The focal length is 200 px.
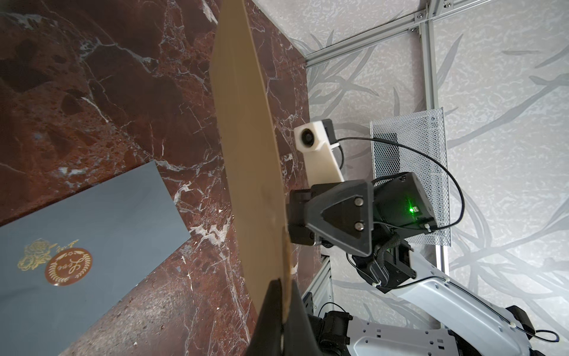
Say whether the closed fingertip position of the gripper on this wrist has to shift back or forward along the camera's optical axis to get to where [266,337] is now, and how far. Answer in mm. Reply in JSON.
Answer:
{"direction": "back", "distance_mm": 32}

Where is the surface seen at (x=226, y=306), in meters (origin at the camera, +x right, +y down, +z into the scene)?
(-0.095, 0.205, 0.336)

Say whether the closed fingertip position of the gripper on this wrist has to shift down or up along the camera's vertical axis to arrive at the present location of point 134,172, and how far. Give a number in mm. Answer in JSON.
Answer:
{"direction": "up", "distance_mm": 55}

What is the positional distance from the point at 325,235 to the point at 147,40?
0.30m

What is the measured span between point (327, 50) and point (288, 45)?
20.3cm

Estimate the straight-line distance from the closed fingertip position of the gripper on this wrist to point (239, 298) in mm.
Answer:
319

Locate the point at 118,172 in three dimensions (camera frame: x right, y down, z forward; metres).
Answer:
(-0.179, -0.005, 0.217)

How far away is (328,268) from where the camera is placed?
31.23 inches

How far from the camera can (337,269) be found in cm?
80.7

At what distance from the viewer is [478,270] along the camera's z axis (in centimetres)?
59.0

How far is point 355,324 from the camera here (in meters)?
0.45

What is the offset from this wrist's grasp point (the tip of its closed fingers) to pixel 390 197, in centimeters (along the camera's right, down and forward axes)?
(13.5, -2.6, 15.6)

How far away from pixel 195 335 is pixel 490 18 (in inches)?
37.63

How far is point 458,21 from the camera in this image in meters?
0.57

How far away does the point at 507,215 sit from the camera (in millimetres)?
551

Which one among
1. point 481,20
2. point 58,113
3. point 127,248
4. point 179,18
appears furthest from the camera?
point 481,20

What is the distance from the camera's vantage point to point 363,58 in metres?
0.70

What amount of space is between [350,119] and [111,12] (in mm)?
679

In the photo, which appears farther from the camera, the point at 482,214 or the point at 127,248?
the point at 482,214

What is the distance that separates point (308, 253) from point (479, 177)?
1.772 ft

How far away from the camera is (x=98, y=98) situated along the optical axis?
205 mm

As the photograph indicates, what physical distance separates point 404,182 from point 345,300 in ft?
2.36

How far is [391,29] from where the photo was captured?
630mm

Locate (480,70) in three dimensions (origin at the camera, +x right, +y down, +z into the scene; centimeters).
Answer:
(55.2, -28.0, 55.7)

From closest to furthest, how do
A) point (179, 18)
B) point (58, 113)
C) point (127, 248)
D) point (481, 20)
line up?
point (58, 113)
point (127, 248)
point (179, 18)
point (481, 20)

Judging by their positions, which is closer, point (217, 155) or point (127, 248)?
point (127, 248)
